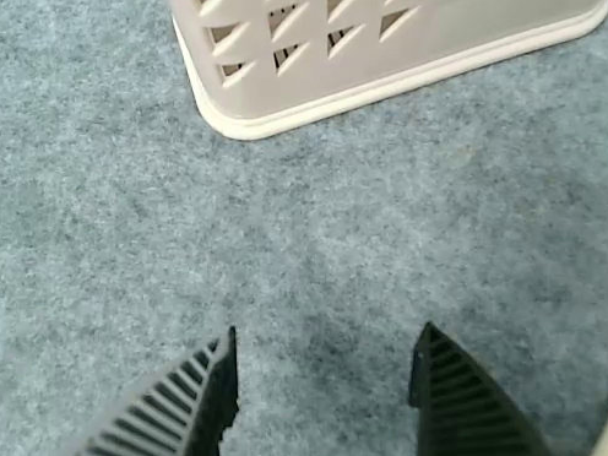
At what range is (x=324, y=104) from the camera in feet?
0.591

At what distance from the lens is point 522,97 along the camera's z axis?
0.577ft

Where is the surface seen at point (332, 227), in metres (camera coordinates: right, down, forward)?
(0.008, 0.000, 0.164)

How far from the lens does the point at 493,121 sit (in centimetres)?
17.3

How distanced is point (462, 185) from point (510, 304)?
1.44 inches

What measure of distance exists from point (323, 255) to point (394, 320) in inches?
1.08

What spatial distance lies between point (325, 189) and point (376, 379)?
0.057m

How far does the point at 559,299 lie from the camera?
15.9 centimetres

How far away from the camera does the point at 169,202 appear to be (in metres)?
0.171

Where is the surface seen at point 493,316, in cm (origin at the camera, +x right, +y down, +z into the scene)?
(5.3, 2.5, 15.9)

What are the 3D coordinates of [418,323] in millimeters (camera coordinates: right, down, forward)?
(32, 27, 159)

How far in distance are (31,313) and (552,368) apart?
150 millimetres

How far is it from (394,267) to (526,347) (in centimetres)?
4.2

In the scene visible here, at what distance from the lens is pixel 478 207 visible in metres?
0.166

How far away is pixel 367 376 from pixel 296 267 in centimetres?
3.7

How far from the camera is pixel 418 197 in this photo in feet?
0.545

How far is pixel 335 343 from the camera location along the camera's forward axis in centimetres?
15.7

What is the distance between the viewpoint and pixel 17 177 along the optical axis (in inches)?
6.84
